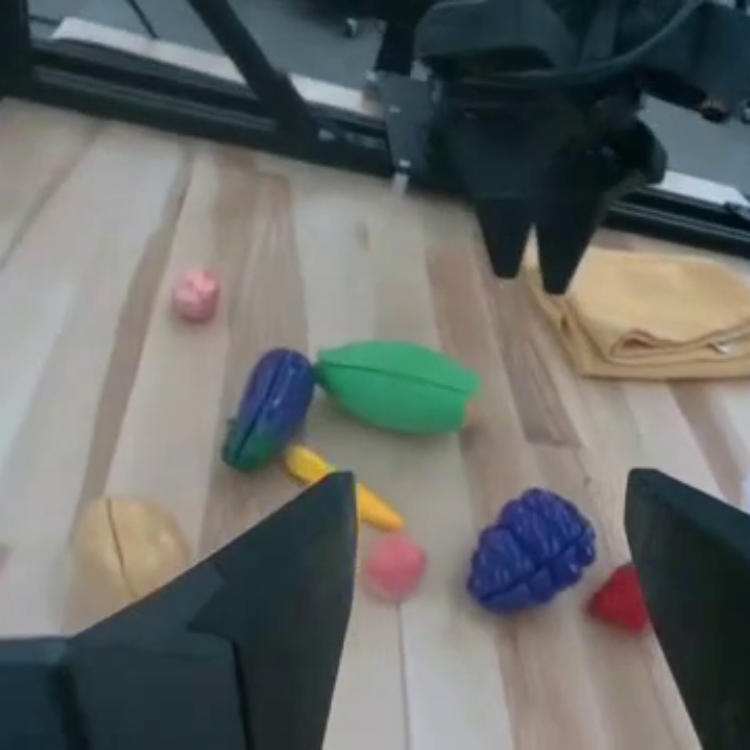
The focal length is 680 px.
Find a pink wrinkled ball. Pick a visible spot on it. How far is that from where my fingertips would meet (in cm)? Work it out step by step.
Where the fingertips would meet: at (494, 495), depth ≈ 10.9 cm
Pink wrinkled ball: at (198, 284), depth ≈ 39.1 cm
Forward = object depth − fingertip depth = 39.1 − 10.9 = 28.2 cm
Right of the fingertips ≈ -14.3 cm
Down from the fingertips ≈ -7.4 cm
Straight-line distance = √(forward² + right² + down²) = √(28.2² + (-14.3)² + (-7.4)²) = 32.5 cm
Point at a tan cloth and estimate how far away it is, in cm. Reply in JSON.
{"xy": [661, 319], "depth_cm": 49.7}
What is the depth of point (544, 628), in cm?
32.2
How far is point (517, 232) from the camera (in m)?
0.301
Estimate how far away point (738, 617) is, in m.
0.075
